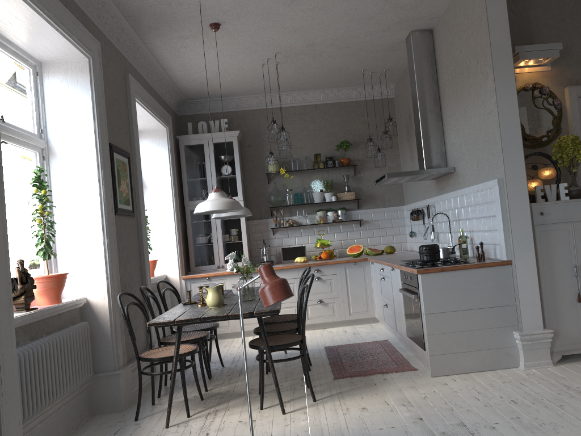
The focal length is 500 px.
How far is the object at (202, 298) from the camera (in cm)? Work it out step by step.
Edges: (202, 285), (202, 306)
Actual size ≈ 17.0 cm
Size in the image = 306 − 285 = 21 px
Depth = focal length × actual size ÷ size in the image = 500 × 17.0 ÷ 21 = 404.8 cm
